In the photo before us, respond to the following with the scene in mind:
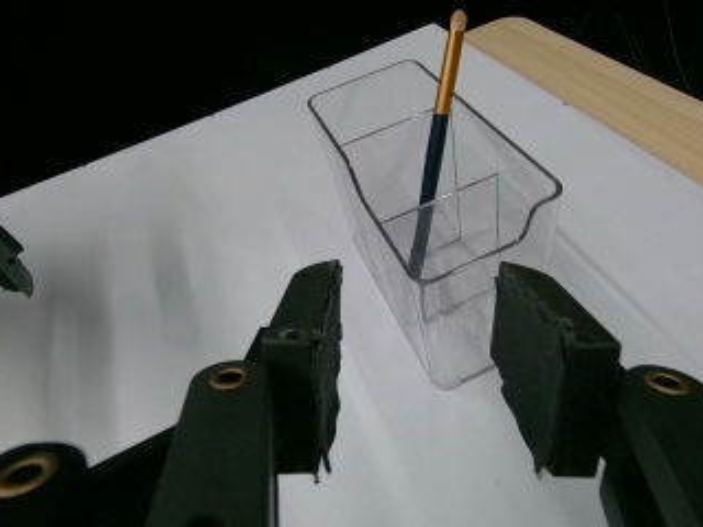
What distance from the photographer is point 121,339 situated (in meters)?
0.305

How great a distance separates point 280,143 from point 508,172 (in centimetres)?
25.9

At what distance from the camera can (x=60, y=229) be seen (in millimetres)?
398

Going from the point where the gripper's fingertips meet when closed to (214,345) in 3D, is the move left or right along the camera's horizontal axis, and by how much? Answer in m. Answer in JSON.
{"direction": "left", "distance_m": 0.094}

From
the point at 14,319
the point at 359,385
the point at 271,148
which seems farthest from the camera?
the point at 271,148

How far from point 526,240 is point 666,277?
129 millimetres

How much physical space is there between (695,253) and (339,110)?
0.208 m

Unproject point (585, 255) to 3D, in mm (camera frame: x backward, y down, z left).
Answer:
(-266, -4, -133)

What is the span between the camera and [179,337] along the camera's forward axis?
0.296m

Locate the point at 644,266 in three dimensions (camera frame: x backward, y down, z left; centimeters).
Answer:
(-25.3, 0.2, -16.0)

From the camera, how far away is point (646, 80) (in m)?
0.398

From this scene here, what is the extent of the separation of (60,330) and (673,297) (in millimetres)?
369

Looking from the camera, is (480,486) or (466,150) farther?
(466,150)

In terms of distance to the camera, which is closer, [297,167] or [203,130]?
[297,167]

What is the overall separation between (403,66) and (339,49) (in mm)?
714

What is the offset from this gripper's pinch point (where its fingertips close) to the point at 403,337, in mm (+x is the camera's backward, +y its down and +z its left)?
(-147, 33, -15)

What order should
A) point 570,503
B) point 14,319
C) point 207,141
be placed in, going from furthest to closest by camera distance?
point 207,141 > point 14,319 > point 570,503

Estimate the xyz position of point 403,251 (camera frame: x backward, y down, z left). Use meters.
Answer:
(-0.215, -0.006, -0.023)

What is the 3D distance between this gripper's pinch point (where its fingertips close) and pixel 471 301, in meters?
0.082

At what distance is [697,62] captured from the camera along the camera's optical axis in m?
1.139

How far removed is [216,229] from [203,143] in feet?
0.408

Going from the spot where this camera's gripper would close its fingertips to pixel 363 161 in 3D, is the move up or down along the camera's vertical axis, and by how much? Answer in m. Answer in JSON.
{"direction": "up", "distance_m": 0.056}

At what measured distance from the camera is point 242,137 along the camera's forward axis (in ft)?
1.417

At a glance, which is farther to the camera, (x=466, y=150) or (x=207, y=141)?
(x=207, y=141)

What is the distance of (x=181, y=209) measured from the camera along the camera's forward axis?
0.381m

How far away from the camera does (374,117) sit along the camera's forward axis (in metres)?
0.258

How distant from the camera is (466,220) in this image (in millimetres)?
217
